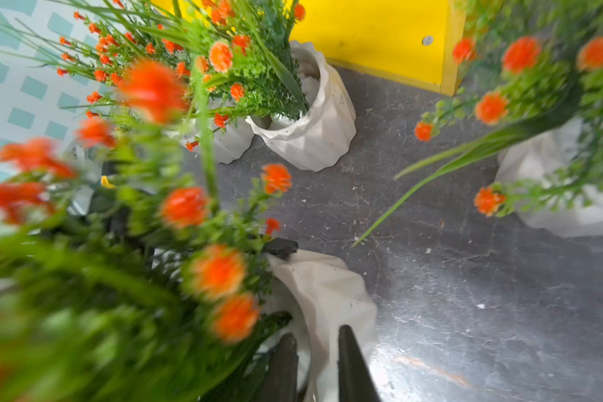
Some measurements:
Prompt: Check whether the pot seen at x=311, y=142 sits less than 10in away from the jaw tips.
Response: Yes.

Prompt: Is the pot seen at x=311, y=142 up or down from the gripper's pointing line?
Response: Up.

